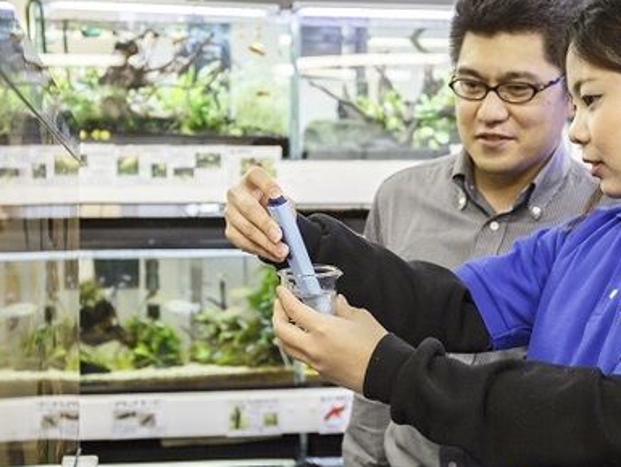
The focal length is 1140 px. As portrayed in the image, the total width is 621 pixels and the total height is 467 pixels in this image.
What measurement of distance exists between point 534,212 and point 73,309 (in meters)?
1.13

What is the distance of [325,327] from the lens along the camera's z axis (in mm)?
1411

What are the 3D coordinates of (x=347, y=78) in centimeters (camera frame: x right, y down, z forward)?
(13, -53, 390)

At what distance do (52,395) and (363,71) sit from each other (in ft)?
7.22

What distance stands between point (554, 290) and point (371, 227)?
2.65ft

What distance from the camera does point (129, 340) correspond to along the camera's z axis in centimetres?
385

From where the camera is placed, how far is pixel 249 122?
12.5 feet

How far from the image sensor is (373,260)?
5.84 feet

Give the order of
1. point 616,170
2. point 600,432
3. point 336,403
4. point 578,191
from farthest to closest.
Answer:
point 336,403
point 578,191
point 616,170
point 600,432

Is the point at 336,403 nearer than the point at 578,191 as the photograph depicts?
No

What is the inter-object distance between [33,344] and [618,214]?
893mm

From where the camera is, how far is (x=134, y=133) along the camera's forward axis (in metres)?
3.74

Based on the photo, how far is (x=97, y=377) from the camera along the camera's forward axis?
12.0 feet

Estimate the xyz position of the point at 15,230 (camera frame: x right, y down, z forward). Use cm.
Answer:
(-38, 0, 152)

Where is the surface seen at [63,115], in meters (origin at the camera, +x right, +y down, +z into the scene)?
(-0.54, -0.26, 2.54)

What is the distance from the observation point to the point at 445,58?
13.0 feet

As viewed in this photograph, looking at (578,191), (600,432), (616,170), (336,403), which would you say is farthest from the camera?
(336,403)

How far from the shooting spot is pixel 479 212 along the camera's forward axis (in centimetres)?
227

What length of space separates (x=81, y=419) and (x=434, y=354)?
2305 millimetres

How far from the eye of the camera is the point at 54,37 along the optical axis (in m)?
3.82

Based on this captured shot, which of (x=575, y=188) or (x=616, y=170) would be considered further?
(x=575, y=188)

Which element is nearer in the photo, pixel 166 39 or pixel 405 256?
pixel 405 256

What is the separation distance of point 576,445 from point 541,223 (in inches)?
37.3
